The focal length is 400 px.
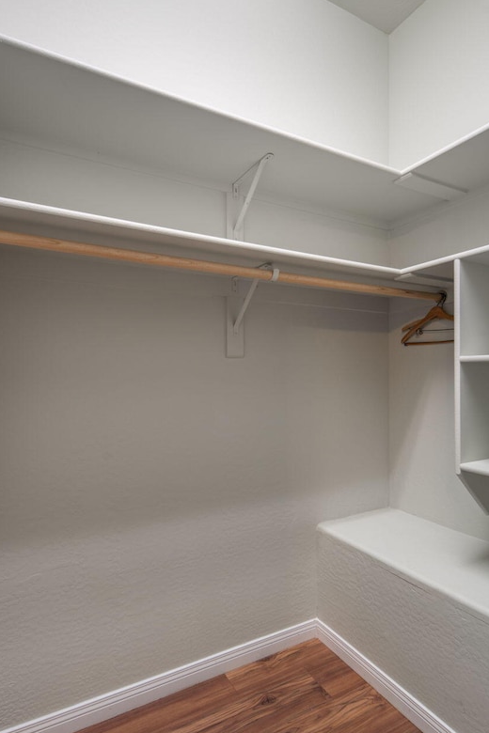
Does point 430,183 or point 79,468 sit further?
point 430,183

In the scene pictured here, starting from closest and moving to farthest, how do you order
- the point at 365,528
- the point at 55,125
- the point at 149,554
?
the point at 55,125 → the point at 149,554 → the point at 365,528

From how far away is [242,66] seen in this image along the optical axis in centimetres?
170

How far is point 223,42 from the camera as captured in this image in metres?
1.65

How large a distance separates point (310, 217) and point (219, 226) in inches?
19.1

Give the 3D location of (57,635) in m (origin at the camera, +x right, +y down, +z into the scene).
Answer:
(-0.64, 0.92, 1.32)

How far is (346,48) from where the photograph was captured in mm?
1981

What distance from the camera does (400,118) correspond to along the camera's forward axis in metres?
2.08

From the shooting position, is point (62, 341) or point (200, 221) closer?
point (62, 341)

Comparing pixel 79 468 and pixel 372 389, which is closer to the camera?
pixel 79 468

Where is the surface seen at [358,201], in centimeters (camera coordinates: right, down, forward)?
(52, -75, 186)

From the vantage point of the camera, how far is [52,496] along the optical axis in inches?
51.9

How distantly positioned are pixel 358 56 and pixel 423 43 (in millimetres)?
291

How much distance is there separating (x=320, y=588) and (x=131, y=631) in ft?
2.89

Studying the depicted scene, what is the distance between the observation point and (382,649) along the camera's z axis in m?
1.55

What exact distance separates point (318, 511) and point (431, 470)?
568mm

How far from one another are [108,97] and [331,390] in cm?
144

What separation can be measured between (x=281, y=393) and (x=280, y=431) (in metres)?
0.17

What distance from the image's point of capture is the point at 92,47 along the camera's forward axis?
4.56 ft

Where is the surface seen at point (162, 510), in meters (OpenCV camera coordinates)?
(-0.32, 0.56, 1.51)

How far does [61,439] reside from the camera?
133 cm

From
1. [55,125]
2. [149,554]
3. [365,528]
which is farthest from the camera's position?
[365,528]

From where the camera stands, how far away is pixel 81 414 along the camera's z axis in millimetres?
1368
